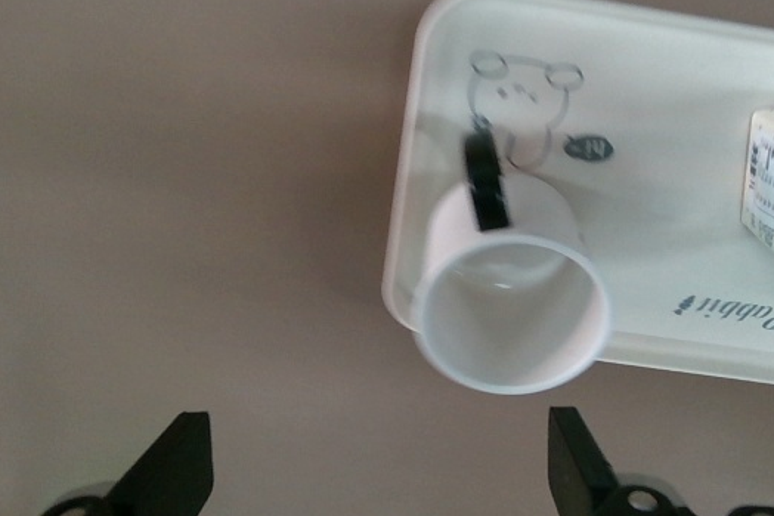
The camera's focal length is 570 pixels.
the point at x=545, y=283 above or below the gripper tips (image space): above
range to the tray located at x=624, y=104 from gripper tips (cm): 22.4
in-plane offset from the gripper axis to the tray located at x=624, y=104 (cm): right by 12.1 / up by 10.4
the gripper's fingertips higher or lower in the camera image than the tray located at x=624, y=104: lower
